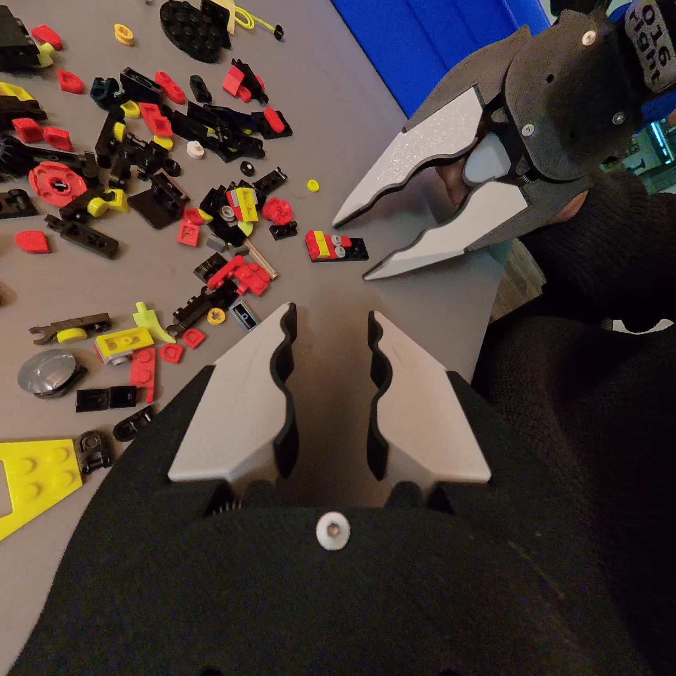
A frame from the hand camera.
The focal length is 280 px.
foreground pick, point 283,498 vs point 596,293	Point 283,498.
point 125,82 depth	5 in.
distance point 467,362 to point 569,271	7 in.
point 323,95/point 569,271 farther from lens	Point 569,271.
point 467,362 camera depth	10 in.
